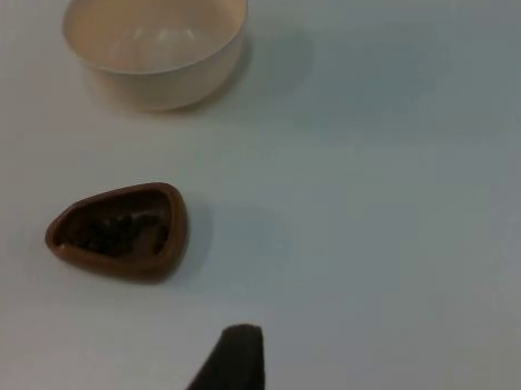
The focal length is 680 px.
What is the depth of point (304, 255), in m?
0.465
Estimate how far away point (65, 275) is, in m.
0.465
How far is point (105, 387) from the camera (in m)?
0.412
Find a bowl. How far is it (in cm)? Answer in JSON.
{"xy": [154, 28], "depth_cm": 60.8}
